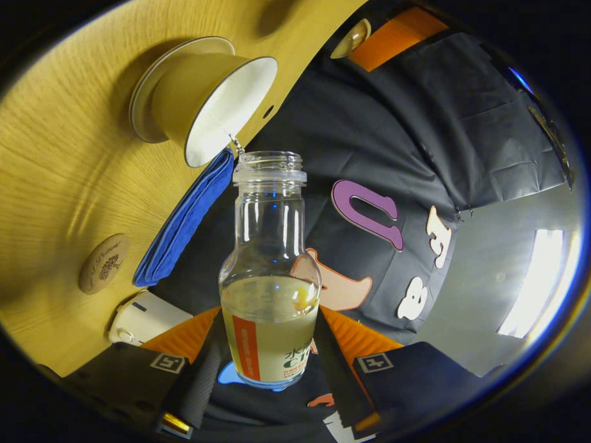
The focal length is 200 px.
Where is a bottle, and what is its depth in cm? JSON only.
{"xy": [268, 297], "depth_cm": 9.3}
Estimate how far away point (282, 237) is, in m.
0.099
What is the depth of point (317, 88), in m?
0.648
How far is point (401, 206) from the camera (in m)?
0.776
